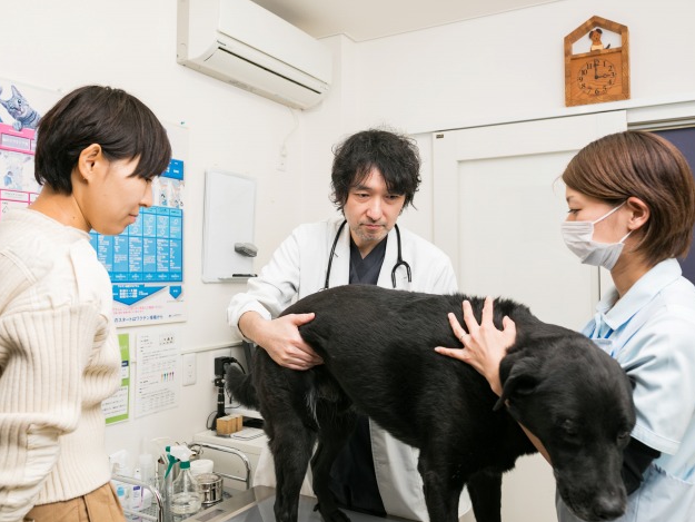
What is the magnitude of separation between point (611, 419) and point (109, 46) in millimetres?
2372

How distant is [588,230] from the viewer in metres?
1.12

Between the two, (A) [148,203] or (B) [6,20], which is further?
(B) [6,20]

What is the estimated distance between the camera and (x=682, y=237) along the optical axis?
1.07m

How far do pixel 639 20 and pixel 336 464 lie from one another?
2.66 meters

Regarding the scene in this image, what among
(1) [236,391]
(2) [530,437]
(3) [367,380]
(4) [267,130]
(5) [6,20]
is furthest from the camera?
(4) [267,130]

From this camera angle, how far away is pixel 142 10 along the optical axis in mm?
2492

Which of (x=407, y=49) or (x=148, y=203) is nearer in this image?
(x=148, y=203)

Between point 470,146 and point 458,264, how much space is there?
0.69m

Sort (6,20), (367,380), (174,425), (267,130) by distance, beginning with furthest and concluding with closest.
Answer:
(267,130)
(174,425)
(6,20)
(367,380)

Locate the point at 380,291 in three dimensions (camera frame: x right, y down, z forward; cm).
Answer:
(8, 7, 130)

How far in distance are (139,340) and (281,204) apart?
4.18 ft

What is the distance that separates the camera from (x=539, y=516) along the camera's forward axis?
2.87 m

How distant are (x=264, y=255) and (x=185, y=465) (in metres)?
1.32

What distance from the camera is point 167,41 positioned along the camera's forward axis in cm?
261

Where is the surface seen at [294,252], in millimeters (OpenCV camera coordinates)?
(-178, -30, 1831)

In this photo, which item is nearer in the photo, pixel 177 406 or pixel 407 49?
pixel 177 406

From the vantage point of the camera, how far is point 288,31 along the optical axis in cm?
303

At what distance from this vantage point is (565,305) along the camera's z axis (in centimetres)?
292

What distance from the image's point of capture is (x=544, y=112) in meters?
2.97

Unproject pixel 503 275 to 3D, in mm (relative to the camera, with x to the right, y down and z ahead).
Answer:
(888, 82, 3107)

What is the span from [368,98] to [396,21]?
19.9 inches

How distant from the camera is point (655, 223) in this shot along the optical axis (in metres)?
1.06
